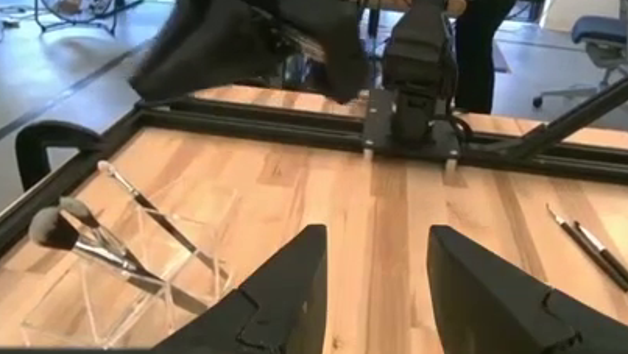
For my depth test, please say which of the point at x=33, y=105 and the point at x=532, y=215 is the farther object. the point at x=33, y=105
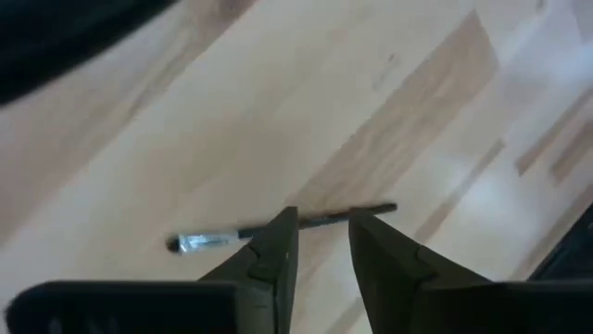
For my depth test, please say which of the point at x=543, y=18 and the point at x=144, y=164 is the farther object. the point at x=543, y=18
